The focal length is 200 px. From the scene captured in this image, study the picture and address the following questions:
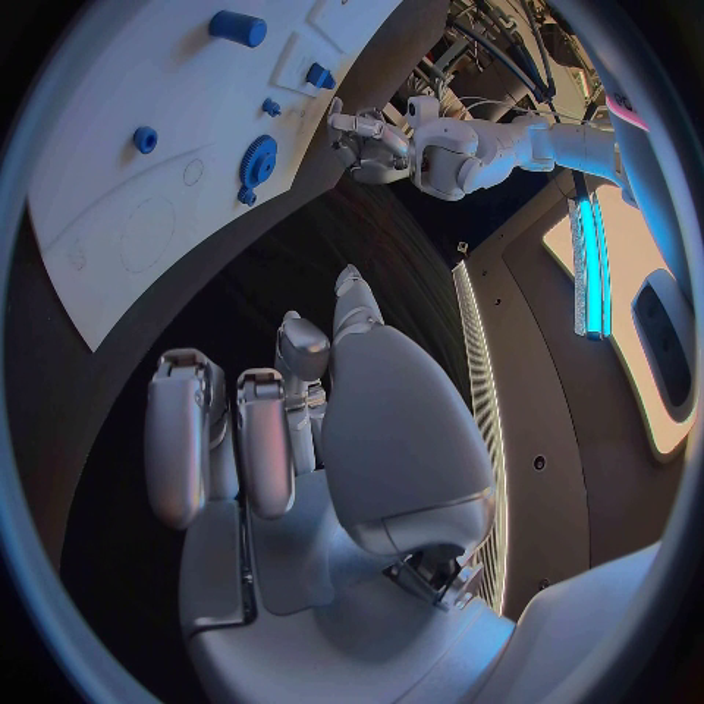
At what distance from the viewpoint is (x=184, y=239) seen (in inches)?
6.40

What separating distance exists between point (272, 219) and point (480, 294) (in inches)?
90.57

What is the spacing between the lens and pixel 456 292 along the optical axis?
7.578 ft

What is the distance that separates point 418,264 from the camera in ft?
5.764

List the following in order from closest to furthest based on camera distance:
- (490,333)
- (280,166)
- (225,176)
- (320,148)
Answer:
(225,176)
(280,166)
(320,148)
(490,333)

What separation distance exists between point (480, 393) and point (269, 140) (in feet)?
5.746

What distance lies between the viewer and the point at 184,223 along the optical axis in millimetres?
148

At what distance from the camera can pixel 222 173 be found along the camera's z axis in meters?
0.156

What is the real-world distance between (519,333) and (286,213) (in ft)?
5.978

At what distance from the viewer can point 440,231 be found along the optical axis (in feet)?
7.578

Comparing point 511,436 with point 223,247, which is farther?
point 511,436

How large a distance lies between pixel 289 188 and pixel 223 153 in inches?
9.34

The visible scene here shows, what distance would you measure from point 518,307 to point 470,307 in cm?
60.5

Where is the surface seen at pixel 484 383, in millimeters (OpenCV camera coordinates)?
(1139, 208, 1388)

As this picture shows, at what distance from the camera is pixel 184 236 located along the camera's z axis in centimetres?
15.9

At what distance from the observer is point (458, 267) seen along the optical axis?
96.12 inches

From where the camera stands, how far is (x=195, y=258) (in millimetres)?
216

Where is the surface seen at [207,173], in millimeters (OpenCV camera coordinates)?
(-139, -143, 137)

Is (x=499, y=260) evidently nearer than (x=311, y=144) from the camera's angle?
No

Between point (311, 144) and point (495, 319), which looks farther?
point (495, 319)

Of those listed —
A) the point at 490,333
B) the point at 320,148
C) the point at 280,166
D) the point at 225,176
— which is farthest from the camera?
the point at 490,333

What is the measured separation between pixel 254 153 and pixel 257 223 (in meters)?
0.183

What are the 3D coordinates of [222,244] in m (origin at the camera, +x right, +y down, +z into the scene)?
(-0.200, -0.139, 0.263)
